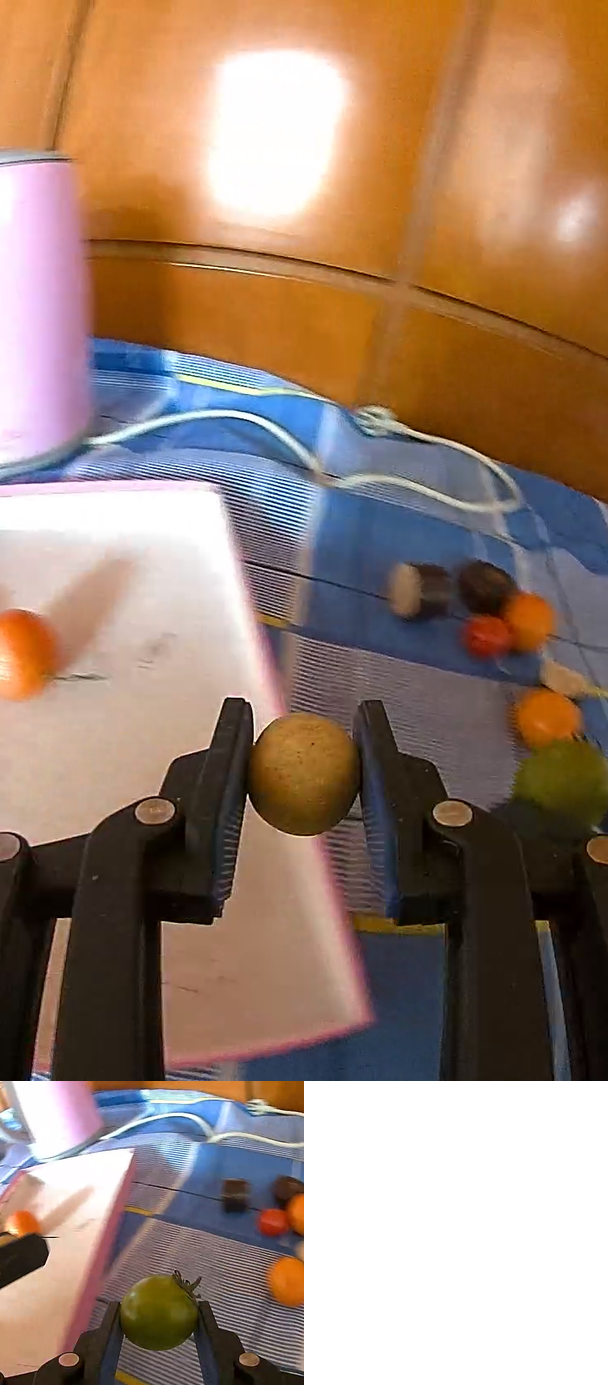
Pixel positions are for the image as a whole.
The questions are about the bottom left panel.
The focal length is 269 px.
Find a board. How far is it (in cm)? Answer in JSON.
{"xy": [76, 1211], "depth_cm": 30.3}
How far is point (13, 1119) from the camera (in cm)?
68.1
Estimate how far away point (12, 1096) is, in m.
0.332
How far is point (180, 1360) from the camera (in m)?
0.168
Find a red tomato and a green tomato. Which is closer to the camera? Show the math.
Red tomato: pixel (272, 1222), depth ≈ 22.3 cm
Green tomato: pixel (158, 1313), depth ≈ 9.6 cm
Compare the depths: 9.6 < 22.3
Closer to the camera: green tomato
